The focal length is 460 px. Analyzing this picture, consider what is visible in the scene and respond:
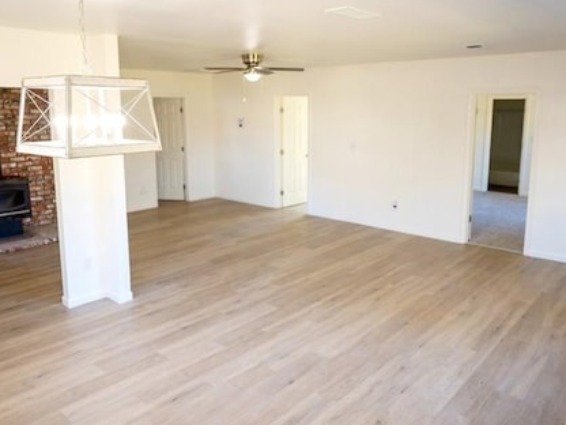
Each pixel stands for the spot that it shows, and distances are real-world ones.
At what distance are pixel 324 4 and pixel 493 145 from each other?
929 centimetres

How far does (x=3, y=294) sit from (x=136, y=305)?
143cm

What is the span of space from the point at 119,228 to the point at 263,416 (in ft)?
7.72

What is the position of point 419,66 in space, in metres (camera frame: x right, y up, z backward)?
(1.88, 2.01, -6.19)

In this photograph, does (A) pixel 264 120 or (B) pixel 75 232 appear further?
(A) pixel 264 120

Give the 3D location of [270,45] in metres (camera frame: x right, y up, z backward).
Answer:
(-0.13, 1.74, -4.73)

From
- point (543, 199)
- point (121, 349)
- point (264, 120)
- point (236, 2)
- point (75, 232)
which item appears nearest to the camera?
point (236, 2)

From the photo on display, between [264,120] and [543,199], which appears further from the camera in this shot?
[264,120]

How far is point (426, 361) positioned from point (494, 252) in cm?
304

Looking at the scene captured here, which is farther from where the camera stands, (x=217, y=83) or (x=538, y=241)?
(x=217, y=83)

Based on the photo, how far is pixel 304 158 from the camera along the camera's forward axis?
29.3ft

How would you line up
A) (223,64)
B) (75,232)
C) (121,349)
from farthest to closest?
(223,64) > (75,232) > (121,349)

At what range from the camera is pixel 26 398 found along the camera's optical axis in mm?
3053

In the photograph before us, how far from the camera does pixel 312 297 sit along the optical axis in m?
4.57

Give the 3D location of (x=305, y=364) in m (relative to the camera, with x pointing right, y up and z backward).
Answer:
(0.17, -1.09, -3.40)

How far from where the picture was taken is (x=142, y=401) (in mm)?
3012

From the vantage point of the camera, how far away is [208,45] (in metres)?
4.73

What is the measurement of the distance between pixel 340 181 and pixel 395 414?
493cm

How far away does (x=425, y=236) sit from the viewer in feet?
21.6

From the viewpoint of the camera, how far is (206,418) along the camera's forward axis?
9.30 feet

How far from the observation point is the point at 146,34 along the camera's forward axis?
4.08 m

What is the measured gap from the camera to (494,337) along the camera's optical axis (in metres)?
3.77

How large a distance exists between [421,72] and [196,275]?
400cm
